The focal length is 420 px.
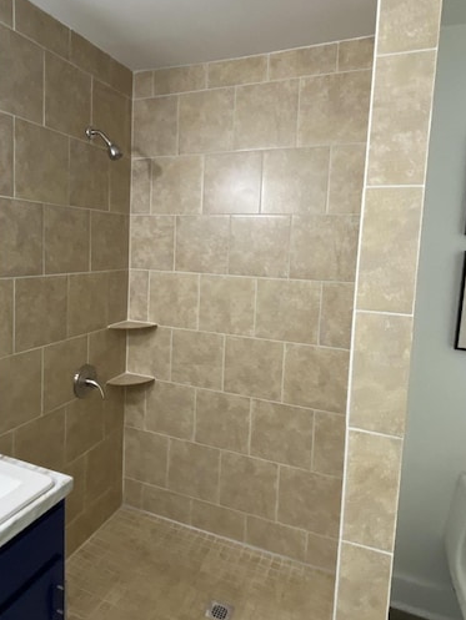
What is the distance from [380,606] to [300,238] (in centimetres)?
132

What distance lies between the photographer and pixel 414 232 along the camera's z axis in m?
1.00

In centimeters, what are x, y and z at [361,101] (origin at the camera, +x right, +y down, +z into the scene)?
(53, -88, 179)

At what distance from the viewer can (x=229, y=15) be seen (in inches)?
60.5

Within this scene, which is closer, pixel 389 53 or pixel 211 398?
pixel 389 53

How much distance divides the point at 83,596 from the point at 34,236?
5.01 ft

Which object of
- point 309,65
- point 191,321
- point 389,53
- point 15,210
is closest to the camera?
point 389,53

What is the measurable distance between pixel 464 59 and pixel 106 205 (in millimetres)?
1584

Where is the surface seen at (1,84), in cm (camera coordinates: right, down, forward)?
(-80, -78, 133)

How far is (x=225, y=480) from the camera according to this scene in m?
2.20

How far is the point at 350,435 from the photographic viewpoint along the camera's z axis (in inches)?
44.1

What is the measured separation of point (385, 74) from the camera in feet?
3.19

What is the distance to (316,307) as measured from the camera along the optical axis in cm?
194

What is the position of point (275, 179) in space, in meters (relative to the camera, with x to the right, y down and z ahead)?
(0.18, -0.60, 1.91)

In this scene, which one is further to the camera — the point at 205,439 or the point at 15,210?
the point at 205,439

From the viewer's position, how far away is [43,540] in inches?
44.3

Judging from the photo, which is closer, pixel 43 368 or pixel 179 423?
pixel 43 368

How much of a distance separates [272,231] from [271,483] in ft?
3.97

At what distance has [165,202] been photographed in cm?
209

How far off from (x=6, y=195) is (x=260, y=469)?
1.67 metres

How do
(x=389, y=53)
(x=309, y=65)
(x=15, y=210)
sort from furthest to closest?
(x=309, y=65) > (x=15, y=210) > (x=389, y=53)

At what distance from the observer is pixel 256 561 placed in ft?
7.04

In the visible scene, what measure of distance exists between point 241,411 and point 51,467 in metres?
0.90
